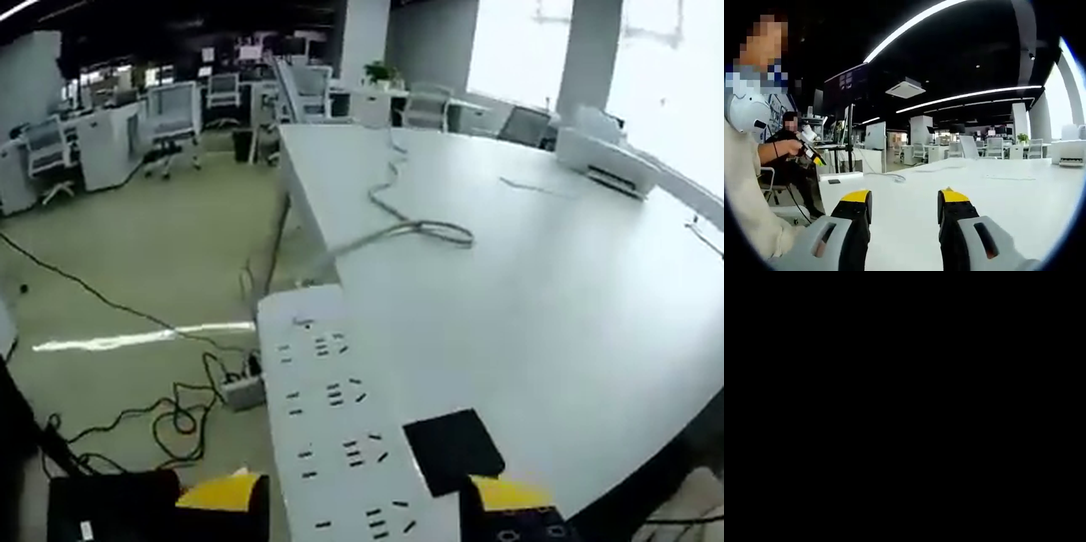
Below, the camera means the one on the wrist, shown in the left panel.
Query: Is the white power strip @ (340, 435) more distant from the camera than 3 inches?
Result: Yes
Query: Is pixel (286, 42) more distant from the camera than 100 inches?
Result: Yes
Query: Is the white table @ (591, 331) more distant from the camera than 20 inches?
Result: No
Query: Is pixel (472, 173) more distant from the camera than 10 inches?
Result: Yes
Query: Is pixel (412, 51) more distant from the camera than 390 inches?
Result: No
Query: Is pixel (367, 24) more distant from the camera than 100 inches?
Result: Yes
